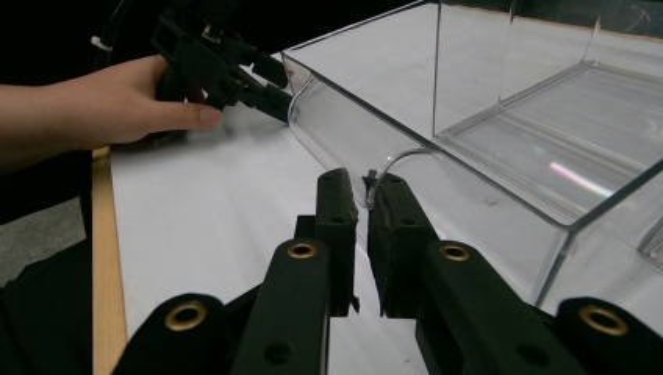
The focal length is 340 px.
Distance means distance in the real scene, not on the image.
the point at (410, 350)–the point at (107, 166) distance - 12.8 inches
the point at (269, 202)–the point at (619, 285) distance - 7.7 inches
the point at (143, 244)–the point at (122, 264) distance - 0.7 inches
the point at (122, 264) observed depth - 8.4 inches
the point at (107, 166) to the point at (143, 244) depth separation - 4.2 inches
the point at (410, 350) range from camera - 5.8 inches
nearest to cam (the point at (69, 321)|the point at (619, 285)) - the point at (619, 285)
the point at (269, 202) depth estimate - 9.3 inches
